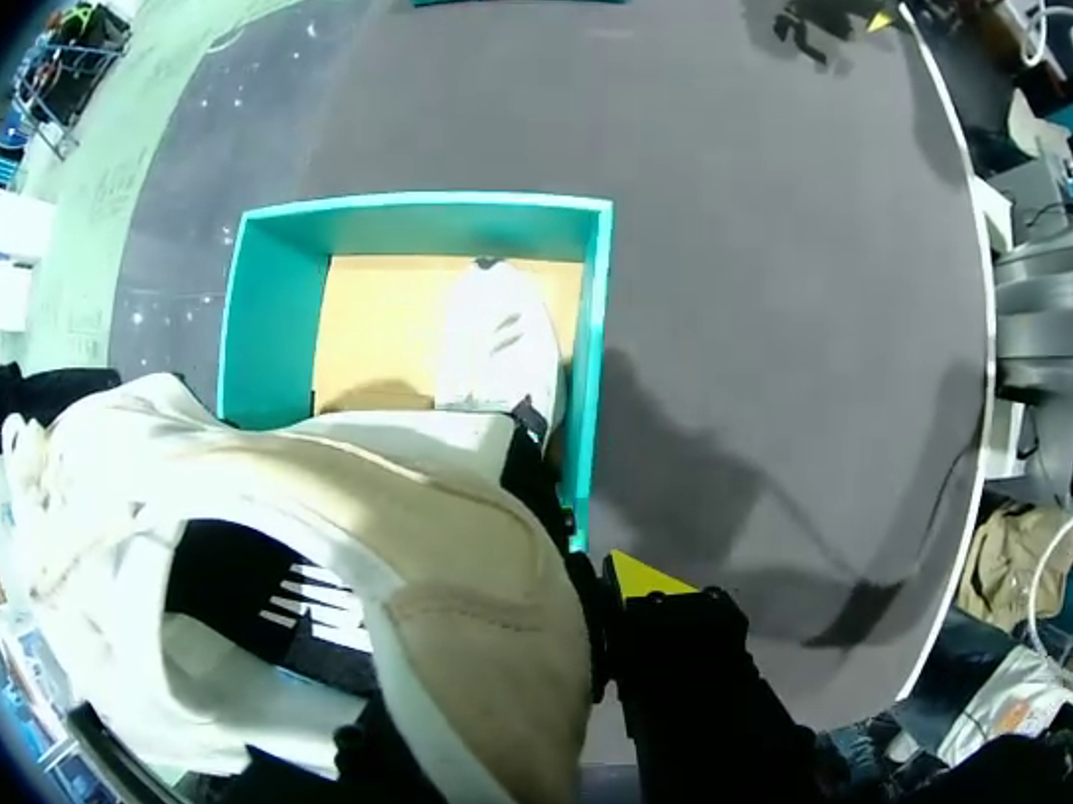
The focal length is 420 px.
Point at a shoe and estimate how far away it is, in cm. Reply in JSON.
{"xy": [496, 348], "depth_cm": 30.2}
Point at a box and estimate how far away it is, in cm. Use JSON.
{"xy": [291, 243], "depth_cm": 29.3}
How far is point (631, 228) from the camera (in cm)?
38.5
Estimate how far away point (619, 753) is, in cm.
41.9
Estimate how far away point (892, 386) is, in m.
0.412
